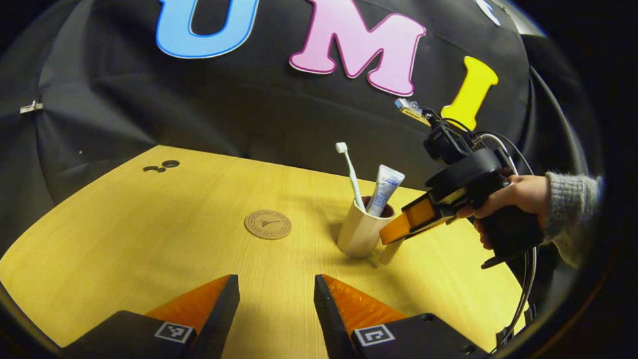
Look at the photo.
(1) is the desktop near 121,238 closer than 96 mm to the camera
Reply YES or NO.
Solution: NO.
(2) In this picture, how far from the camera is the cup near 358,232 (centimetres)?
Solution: 34.5 cm.
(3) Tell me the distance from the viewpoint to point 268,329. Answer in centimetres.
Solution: 19.3 cm.
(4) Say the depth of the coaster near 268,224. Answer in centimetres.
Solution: 39.1 cm.
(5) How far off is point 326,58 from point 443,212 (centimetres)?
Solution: 46.5 cm.
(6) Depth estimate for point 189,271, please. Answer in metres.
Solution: 0.234 m.
